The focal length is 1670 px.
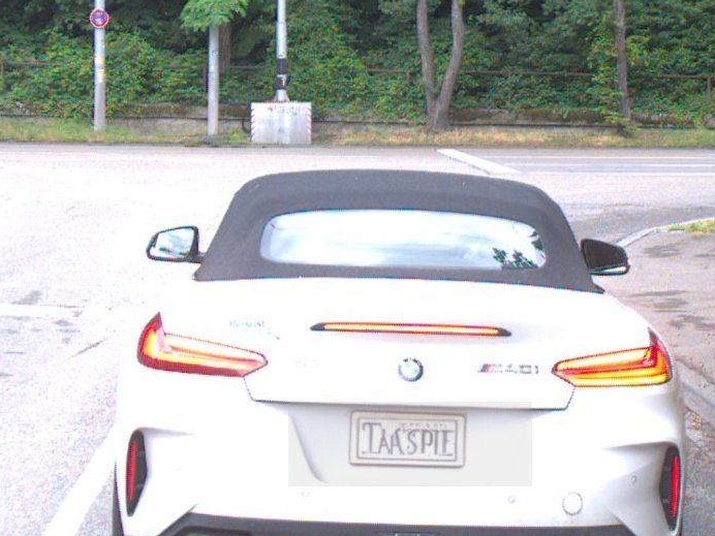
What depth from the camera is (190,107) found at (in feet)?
134

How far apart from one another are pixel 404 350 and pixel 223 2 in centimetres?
3475

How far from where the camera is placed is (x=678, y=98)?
41647mm

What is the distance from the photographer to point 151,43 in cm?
4223

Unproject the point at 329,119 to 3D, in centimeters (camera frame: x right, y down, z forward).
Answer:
(-70, -348, 4075)

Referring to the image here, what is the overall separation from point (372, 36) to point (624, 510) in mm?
40269

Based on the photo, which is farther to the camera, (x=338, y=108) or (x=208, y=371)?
(x=338, y=108)

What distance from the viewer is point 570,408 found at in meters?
4.85

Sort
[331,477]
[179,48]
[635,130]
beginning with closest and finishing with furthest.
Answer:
[331,477]
[635,130]
[179,48]

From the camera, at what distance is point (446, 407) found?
4808mm

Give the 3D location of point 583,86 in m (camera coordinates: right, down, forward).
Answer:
(5.65, -4.33, 41.51)

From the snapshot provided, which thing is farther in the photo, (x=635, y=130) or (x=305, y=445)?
(x=635, y=130)

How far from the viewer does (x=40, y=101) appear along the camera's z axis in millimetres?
40692

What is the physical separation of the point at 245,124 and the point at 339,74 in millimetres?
2609

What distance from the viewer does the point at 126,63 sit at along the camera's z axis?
40.8 metres

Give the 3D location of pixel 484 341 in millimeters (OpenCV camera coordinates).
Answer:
(366, 203, 4869)

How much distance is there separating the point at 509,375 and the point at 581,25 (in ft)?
121

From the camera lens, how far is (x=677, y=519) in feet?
16.7

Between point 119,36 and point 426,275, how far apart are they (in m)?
37.0

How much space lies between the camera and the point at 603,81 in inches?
1567

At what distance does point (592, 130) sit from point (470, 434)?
1436 inches

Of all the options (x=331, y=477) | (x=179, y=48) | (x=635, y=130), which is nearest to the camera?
(x=331, y=477)

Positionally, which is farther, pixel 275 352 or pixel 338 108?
pixel 338 108
